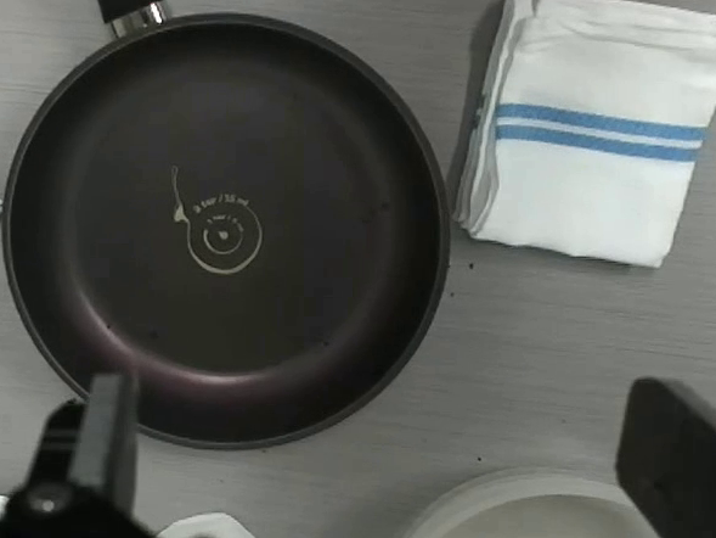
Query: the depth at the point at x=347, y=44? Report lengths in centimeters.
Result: Somewhere near 64.5cm.
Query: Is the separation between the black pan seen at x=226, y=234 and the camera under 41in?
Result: yes
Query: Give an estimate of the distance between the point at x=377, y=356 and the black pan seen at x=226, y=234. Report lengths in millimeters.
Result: Just about 142mm.
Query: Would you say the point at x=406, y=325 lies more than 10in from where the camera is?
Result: yes
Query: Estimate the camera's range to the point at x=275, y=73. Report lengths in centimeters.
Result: That's 62.9cm.
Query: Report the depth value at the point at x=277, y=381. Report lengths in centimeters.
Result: The depth is 68.2cm.
